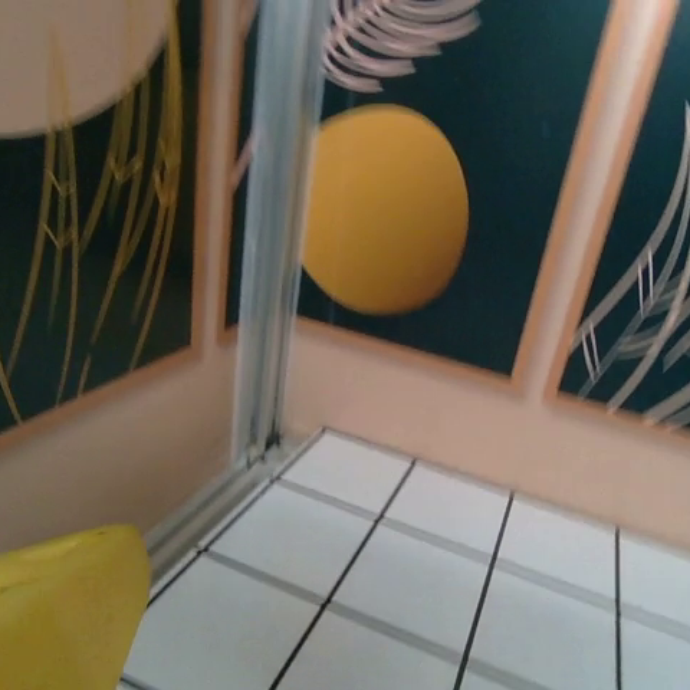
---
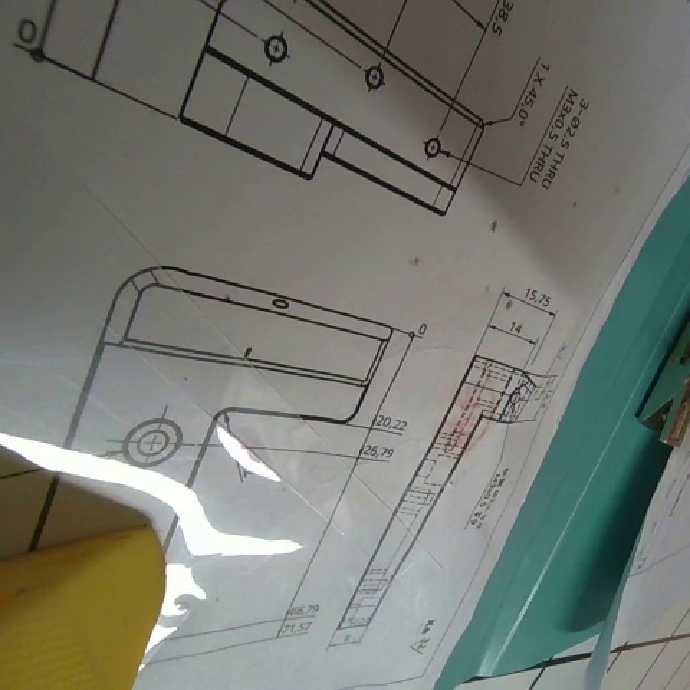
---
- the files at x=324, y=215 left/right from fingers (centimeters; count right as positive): -1.6
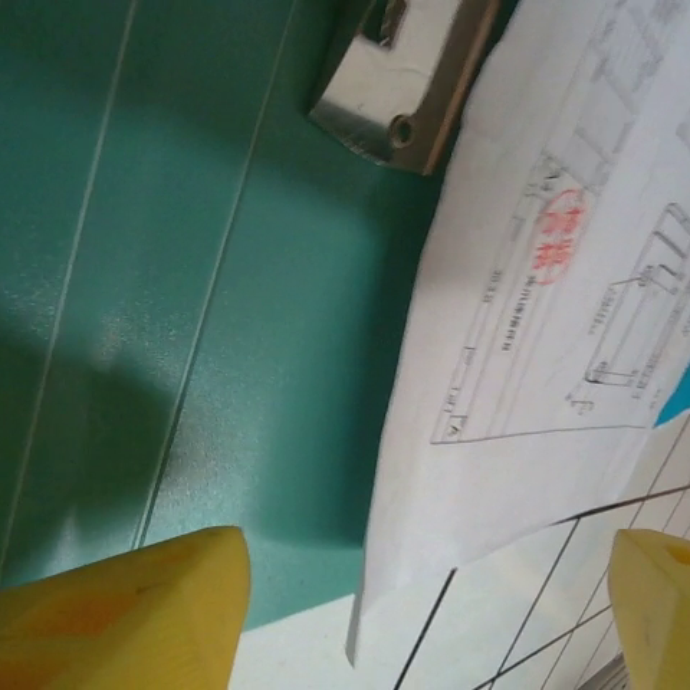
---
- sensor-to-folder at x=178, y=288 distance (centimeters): 8.5
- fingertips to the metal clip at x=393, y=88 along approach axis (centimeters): 3.5
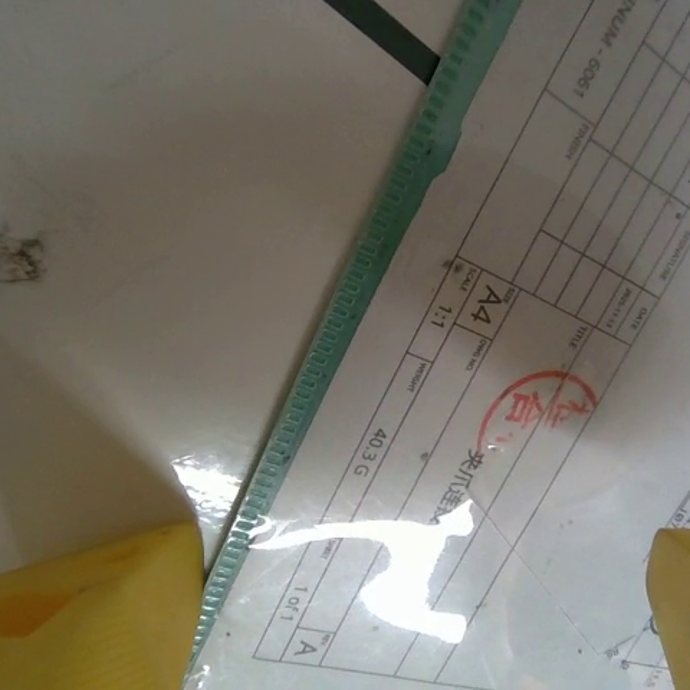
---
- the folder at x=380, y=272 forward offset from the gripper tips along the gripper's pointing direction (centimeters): 1.3
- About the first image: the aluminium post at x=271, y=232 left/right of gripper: left
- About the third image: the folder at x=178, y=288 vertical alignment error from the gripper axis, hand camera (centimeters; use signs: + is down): -4.2
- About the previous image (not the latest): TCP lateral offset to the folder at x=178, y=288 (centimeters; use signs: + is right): -3.8
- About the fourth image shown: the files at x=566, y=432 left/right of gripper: right
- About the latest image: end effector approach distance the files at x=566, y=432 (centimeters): 2.1
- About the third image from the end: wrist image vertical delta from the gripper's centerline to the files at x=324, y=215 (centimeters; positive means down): -5.2
